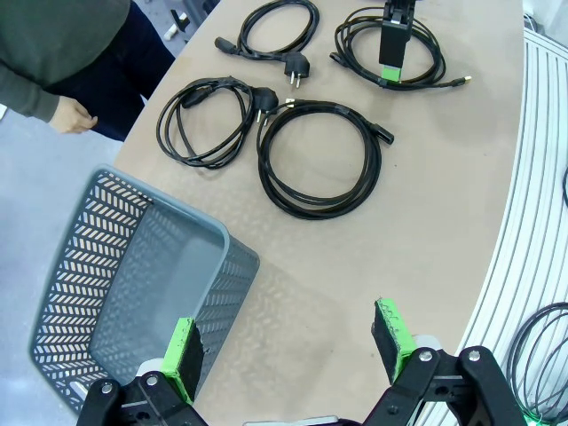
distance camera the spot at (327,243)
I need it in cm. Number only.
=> 39.4
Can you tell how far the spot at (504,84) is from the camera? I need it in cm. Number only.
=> 38.5
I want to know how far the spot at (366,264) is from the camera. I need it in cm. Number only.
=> 37.7
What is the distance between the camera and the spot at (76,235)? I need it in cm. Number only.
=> 35.6
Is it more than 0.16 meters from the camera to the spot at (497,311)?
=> Yes.
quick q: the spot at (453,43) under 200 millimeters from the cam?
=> No.
